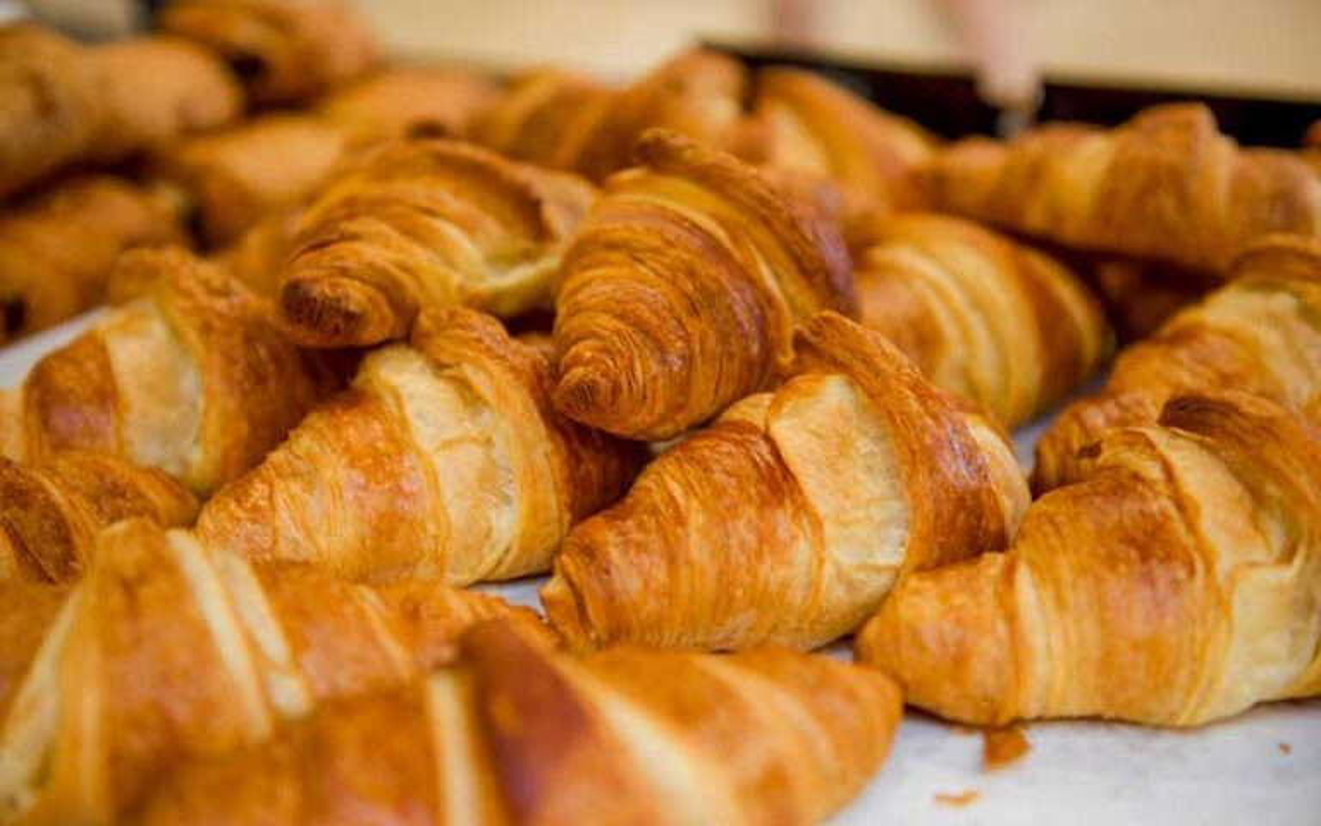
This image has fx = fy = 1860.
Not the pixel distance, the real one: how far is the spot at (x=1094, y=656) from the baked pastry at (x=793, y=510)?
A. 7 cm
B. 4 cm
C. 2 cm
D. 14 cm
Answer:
A
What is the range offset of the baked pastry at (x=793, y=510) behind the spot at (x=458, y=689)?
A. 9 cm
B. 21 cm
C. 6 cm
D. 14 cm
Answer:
C
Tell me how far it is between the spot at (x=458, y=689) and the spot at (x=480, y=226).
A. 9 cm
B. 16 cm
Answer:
B
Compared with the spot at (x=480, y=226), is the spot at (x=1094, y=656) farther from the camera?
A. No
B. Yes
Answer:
A
